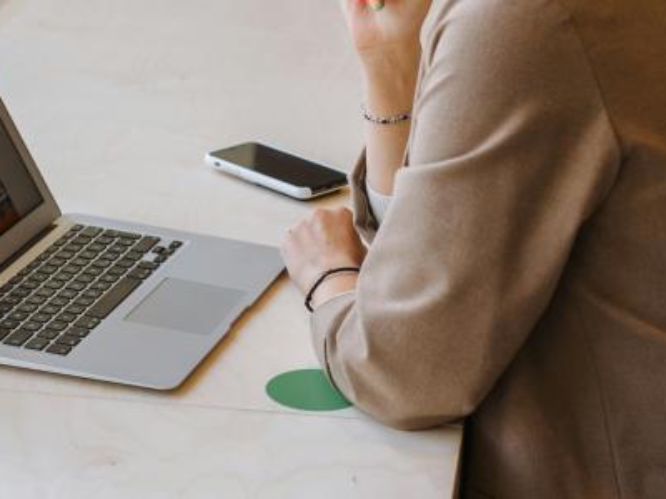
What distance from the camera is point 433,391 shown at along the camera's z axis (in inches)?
41.9

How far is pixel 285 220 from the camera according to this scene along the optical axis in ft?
4.70

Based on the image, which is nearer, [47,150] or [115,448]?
[115,448]

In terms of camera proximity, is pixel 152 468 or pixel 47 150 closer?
pixel 152 468

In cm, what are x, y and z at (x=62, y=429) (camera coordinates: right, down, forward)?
(-21, 14, 110)

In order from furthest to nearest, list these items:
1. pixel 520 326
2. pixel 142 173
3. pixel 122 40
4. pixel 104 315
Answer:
pixel 122 40
pixel 142 173
pixel 104 315
pixel 520 326

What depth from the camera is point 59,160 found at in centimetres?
154

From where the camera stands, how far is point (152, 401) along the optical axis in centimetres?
114

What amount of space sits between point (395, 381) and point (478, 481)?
5.4 inches

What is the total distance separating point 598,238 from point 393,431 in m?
0.22

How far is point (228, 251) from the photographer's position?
1354 millimetres

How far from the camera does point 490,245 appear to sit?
3.30 ft

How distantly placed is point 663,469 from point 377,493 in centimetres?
24

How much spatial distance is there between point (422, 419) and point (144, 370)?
0.23m

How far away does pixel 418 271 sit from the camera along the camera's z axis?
1.04 meters

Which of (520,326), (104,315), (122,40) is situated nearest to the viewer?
(520,326)

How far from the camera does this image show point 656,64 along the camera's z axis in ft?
3.31

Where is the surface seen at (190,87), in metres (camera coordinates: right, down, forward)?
(-0.17, -0.19, 1.73)

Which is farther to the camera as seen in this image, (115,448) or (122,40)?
(122,40)

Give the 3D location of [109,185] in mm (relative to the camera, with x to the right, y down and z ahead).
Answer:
(-231, -66, 1489)

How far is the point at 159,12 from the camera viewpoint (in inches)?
77.3

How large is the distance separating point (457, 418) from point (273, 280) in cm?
28

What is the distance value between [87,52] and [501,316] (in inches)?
37.5
